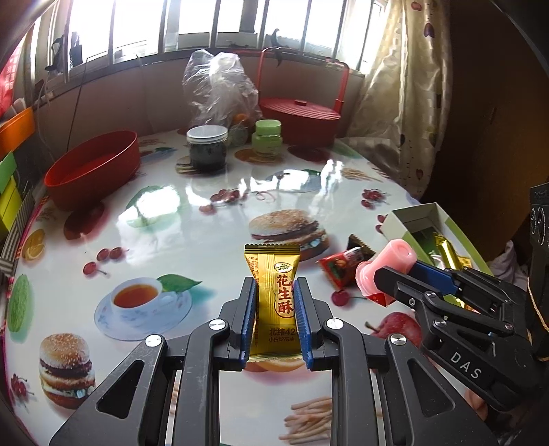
the round table near (191, 219) distance to camera (centimeters)	24.8
the plastic bag near (219, 89) distance from lens (centimeters)	33.1
distance camera to the gold peanut-candy packet near (275, 292) (centimeters)	11.8
the surface at (397, 128) z-depth (centimeters)	58.1
foreground pick, the green jar near (267, 137) vs the dark jar near (207, 147)	dark jar
